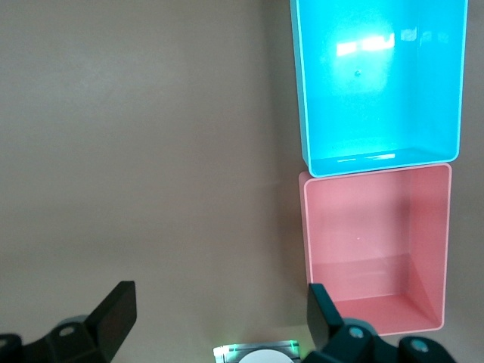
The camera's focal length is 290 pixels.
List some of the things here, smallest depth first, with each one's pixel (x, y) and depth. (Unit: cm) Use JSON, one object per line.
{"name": "blue plastic bin", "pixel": [380, 82], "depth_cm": 53.4}
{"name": "pink plastic bin", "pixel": [376, 241], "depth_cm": 60.6}

